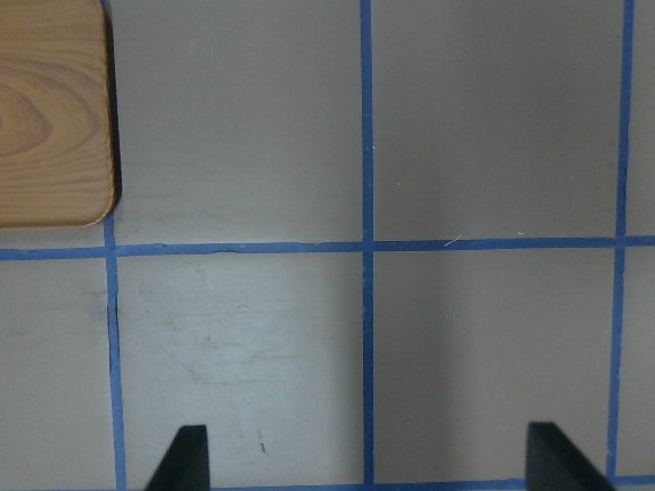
The depth of the spot at (259, 21) is 47.3 cm.
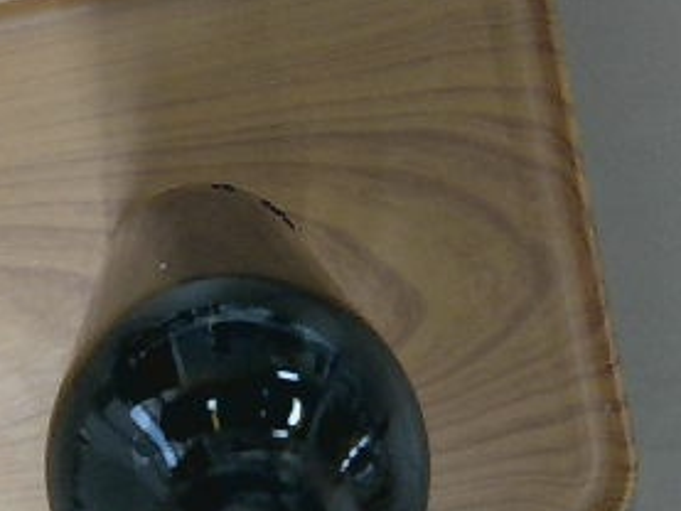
The depth of the spot at (340, 323) is 21.2 cm.
